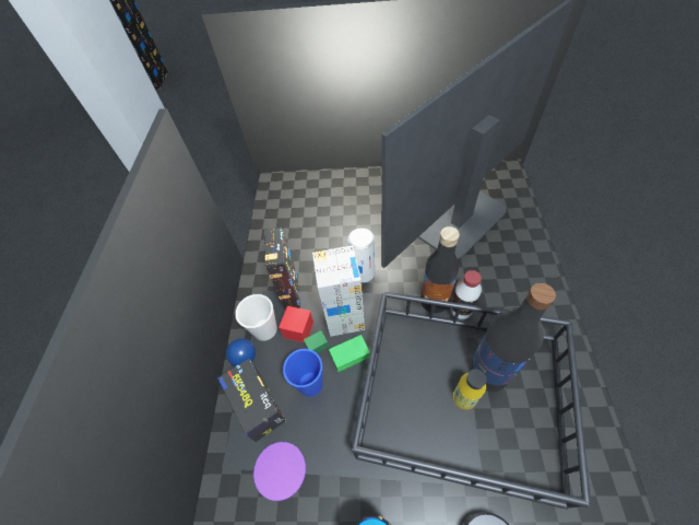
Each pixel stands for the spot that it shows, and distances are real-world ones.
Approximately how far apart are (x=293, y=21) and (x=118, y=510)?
1.007 metres

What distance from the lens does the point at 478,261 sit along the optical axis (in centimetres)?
88.7

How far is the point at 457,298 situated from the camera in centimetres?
76.3

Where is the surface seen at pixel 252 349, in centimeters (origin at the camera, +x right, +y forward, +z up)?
(-19.0, 76.0, -17.0)

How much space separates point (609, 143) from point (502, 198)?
1577 millimetres

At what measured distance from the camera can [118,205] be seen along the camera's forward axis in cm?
77.9

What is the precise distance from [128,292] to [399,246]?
559 millimetres

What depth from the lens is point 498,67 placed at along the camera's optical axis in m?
0.662

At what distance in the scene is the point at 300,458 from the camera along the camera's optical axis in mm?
675

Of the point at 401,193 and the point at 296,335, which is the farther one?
the point at 296,335

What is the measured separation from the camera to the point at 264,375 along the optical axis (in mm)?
768

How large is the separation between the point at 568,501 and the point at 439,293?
0.370 metres

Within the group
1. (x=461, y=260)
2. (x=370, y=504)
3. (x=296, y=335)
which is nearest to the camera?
(x=370, y=504)

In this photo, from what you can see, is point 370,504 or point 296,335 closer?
point 370,504

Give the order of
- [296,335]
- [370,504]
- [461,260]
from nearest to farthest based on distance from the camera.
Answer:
1. [370,504]
2. [296,335]
3. [461,260]

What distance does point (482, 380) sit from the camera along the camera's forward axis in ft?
2.051

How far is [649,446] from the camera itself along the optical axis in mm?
1271

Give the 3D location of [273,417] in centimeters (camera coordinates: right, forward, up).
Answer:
(-13.0, 66.5, -26.5)

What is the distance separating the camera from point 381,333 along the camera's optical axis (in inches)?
31.12

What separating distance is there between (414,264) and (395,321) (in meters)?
0.152

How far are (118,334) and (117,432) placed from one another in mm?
185

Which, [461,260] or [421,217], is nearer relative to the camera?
[421,217]

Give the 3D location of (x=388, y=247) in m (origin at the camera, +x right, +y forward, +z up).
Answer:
(0.076, 0.759, 0.029)
